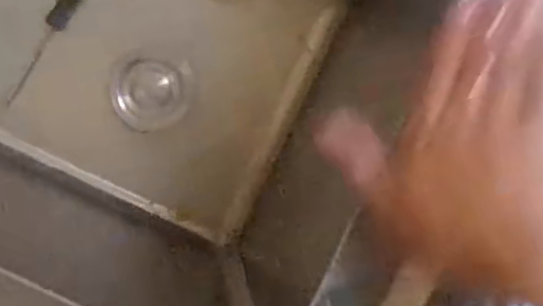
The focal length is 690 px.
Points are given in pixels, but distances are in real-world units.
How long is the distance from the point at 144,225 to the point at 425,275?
342 mm

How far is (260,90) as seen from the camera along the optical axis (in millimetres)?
735

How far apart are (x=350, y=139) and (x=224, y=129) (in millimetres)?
315

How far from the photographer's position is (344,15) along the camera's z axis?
2.462 ft

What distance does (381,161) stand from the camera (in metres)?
0.424

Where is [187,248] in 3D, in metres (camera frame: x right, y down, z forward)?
(-0.088, 0.097, 0.721)

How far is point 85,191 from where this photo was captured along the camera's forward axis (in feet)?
2.282

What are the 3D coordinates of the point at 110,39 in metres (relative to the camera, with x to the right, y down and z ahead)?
(-0.167, -0.118, 0.701)

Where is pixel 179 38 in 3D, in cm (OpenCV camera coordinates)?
(-9.6, -11.9, 71.1)

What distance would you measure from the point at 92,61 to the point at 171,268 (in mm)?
228

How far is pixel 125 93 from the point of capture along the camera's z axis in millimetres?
699

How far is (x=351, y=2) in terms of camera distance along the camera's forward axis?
0.752 m

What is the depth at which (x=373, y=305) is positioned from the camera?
44.9 cm

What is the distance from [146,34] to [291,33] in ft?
0.501

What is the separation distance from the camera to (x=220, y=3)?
0.725 m

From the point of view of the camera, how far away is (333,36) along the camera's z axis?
751 millimetres

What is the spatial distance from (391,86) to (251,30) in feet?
0.538
